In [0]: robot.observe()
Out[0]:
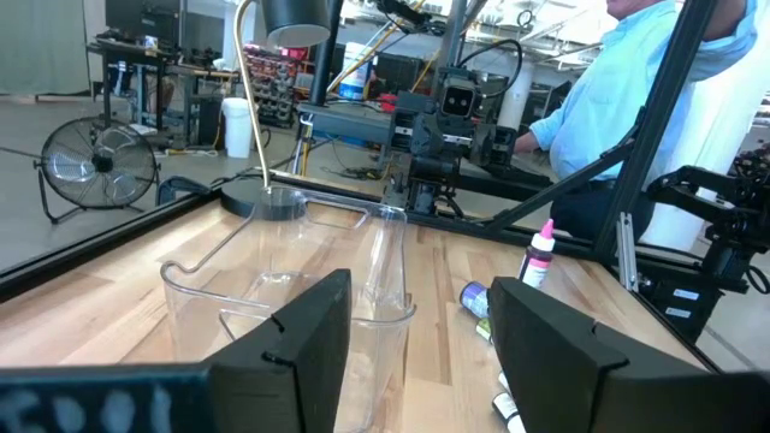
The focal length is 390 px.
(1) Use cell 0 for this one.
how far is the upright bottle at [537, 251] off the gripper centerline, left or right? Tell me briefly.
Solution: Maybe 14.1 cm right.
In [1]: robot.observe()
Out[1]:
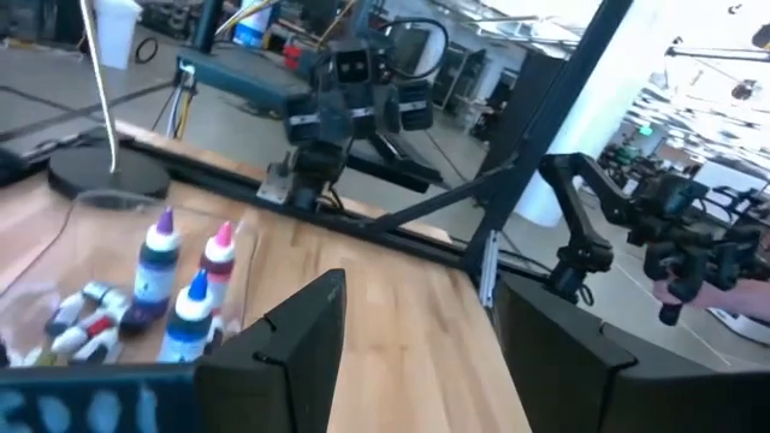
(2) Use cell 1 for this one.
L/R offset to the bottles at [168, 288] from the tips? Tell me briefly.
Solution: For the bottles at [168, 288]: 23.8 cm left.
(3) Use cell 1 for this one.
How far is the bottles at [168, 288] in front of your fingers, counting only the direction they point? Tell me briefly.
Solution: Roughly 25.6 cm.
